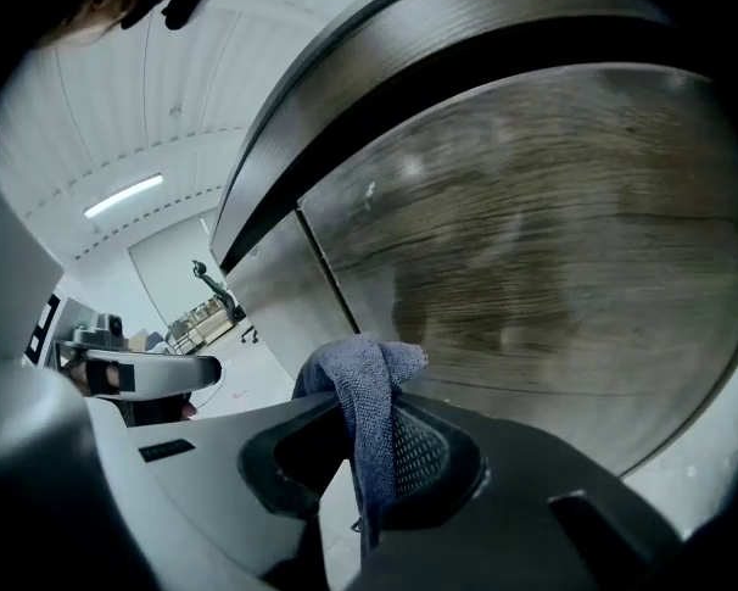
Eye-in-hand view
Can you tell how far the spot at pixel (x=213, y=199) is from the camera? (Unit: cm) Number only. 308.6
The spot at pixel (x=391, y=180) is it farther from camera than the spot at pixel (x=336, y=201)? no
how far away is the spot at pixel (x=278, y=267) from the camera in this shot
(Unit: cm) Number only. 21.8
